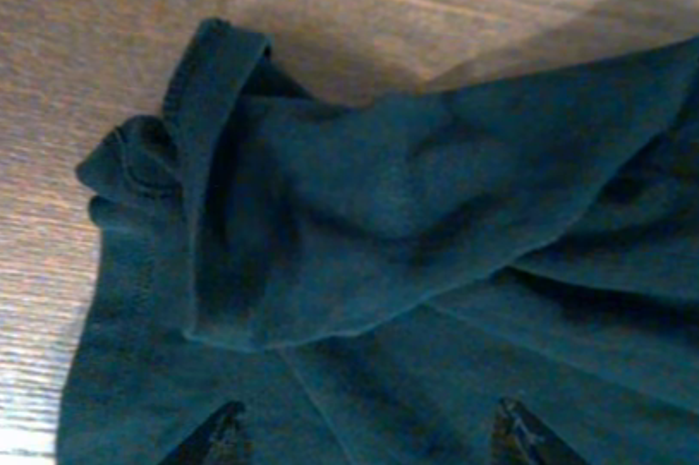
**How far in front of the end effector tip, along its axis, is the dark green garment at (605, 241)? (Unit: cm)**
7.5 centimeters along the approach axis.

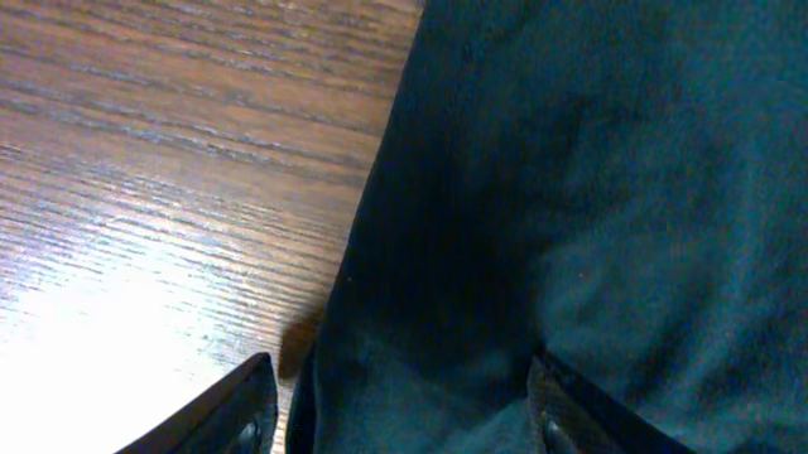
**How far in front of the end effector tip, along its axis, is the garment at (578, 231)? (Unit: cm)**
0.7 centimeters along the approach axis.

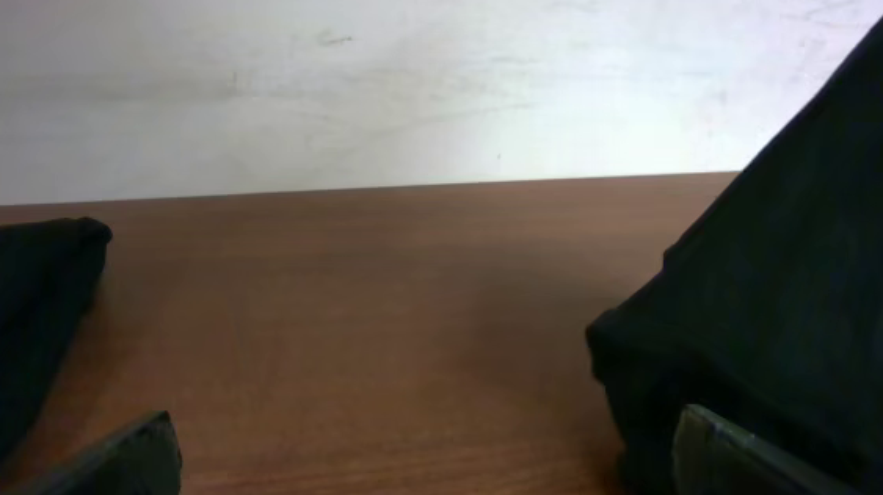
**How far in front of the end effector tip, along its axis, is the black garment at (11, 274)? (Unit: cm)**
21.6 centimeters along the approach axis.

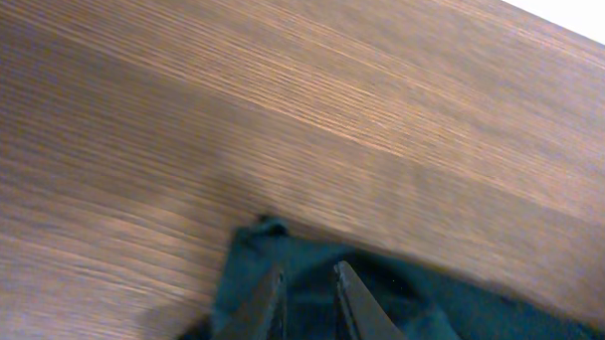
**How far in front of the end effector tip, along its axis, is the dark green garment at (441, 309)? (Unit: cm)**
5.0 centimeters along the approach axis.

